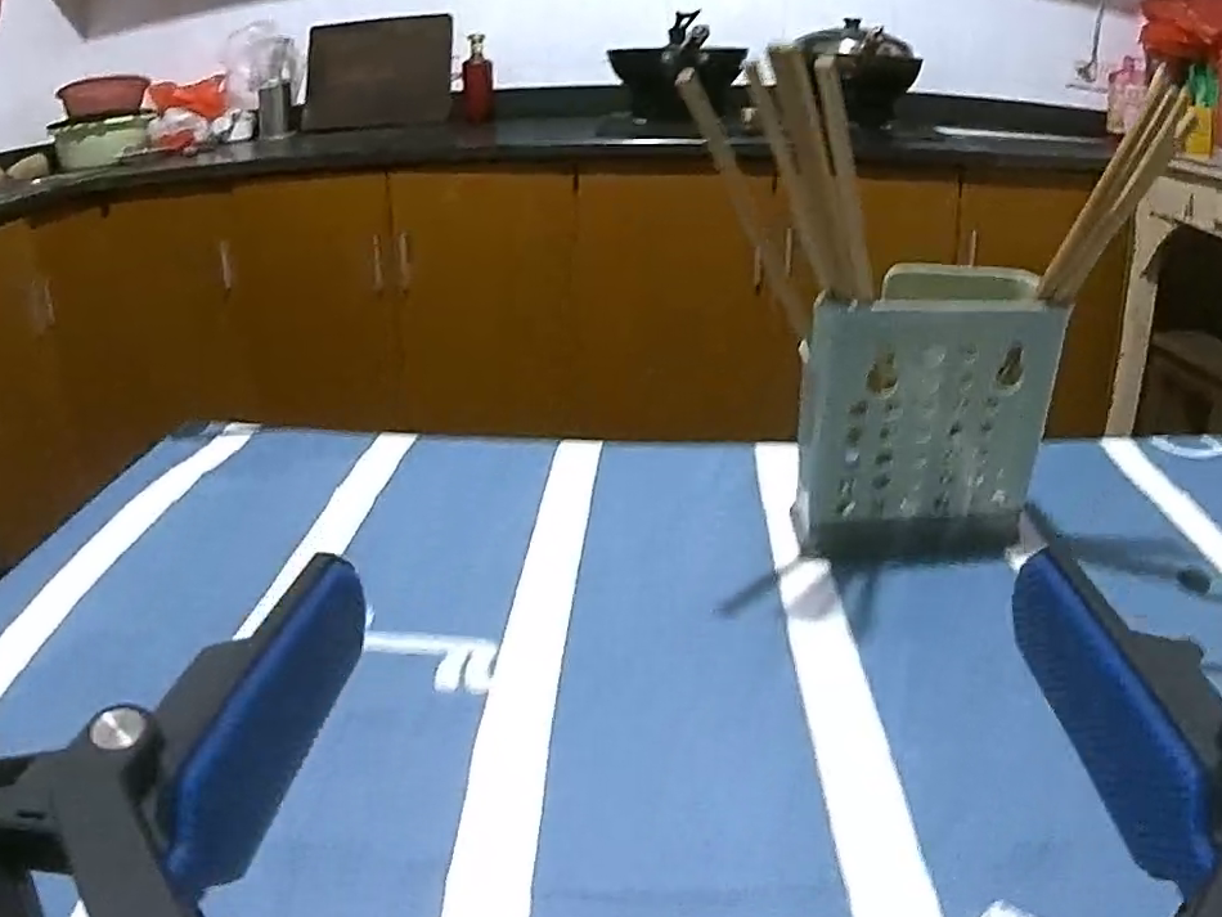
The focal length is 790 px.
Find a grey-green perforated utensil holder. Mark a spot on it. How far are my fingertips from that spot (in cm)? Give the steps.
Where the fingertips would meet: at (691, 549), depth ≈ 13.1 cm
Grey-green perforated utensil holder: at (926, 389), depth ≈ 37.6 cm
Forward = object depth − fingertip depth = 37.6 − 13.1 = 24.5 cm
Right of the fingertips ≈ 11.5 cm
Down from the fingertips ≈ -1.2 cm
Distance = √(forward² + right² + down²) = √(24.5² + 11.5² + (-1.2)²) = 27.1 cm
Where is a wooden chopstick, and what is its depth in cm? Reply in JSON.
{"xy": [848, 167], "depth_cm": 31.2}
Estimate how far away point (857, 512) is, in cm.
40.0
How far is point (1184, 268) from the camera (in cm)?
150.2
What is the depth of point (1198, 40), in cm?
170.4
